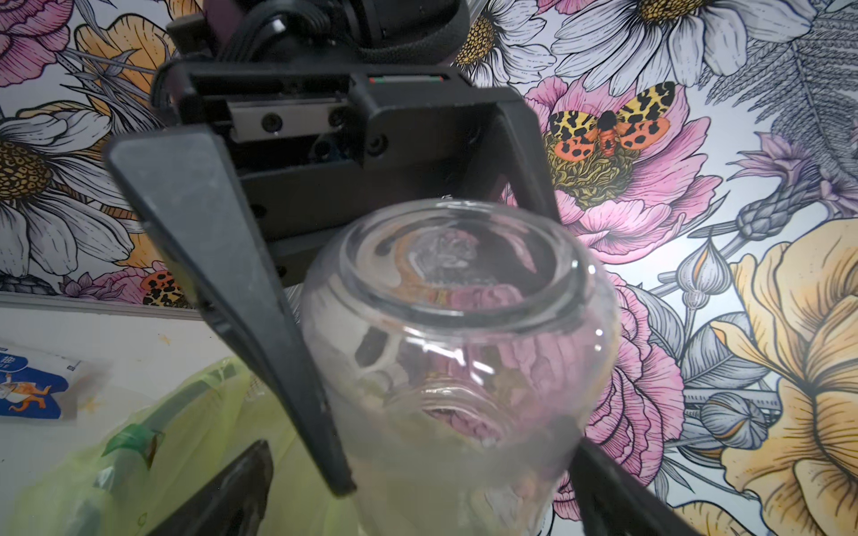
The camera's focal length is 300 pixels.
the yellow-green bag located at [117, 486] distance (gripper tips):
11.4 cm
